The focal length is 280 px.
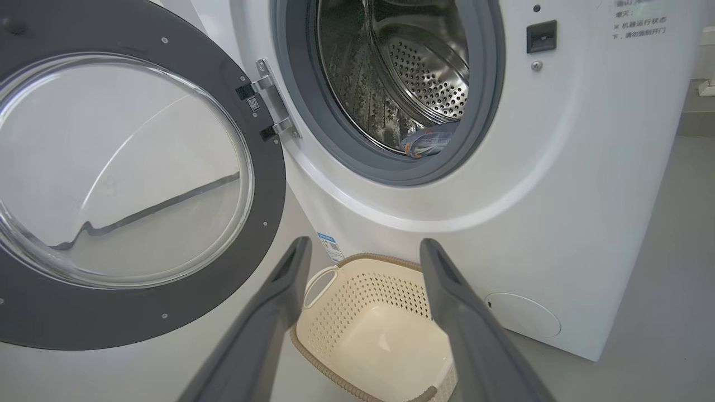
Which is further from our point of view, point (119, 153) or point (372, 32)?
point (372, 32)

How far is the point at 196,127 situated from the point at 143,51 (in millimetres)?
118

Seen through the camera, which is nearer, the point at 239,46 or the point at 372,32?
the point at 239,46

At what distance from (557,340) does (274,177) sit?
0.53 m

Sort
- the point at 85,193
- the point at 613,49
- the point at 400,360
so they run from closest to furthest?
the point at 613,49 < the point at 85,193 < the point at 400,360

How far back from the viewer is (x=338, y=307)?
0.57 m

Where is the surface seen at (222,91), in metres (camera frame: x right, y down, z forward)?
(-0.214, -0.177, 0.423)

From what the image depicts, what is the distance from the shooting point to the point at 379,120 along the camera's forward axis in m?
0.62

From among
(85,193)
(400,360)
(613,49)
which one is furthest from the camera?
(400,360)

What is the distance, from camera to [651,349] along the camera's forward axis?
371 mm

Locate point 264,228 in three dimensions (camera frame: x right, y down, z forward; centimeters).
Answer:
(-18.2, 5.1, 53.4)

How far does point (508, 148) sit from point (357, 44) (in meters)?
0.45

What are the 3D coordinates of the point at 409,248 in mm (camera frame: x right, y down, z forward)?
(93, 81, 482)

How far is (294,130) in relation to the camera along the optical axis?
0.51 meters

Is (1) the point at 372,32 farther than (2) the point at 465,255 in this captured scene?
Yes

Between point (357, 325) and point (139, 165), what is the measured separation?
501 mm

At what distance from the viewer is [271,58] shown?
1.397ft

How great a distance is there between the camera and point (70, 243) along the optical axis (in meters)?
0.35

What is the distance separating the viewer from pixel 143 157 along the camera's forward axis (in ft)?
1.28

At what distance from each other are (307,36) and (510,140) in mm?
334

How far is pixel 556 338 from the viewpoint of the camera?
38.6cm

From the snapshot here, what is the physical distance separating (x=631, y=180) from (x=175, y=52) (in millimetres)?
556

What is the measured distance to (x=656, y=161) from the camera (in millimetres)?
200
